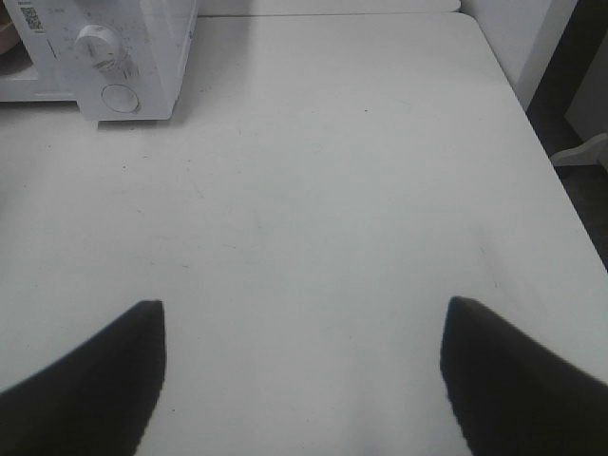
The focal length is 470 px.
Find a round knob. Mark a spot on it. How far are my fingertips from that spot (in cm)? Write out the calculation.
Where the fingertips would meet: pixel (305, 332), depth ≈ 12.0 cm
Round knob: pixel (98, 45), depth ≈ 42.7 cm
Ahead = object depth − fingertip depth = 42.7 − 12.0 = 30.7 cm
Right of the fingertips ≈ -18.4 cm
Down from the fingertips ≈ -17.8 cm
Total distance = √(ahead² + right² + down²) = √(30.7² + (-18.4)² + (-17.8)²) = 40.0 cm
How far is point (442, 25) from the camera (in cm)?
67.4
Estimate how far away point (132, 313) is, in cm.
10.6
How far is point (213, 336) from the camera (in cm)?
37.5
